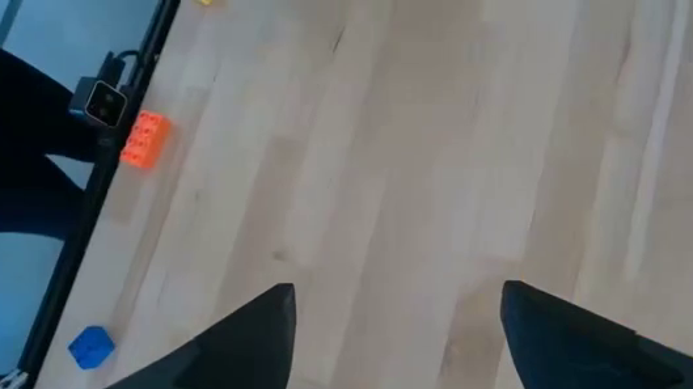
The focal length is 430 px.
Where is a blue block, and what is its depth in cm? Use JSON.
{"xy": [92, 346], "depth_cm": 44.2}
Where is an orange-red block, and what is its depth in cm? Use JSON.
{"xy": [144, 139], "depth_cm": 48.4}
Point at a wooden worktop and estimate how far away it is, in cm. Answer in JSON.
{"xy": [464, 170], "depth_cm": 41.6}
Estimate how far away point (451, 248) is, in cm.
40.4
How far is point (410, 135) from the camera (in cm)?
43.7
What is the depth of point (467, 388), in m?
0.374
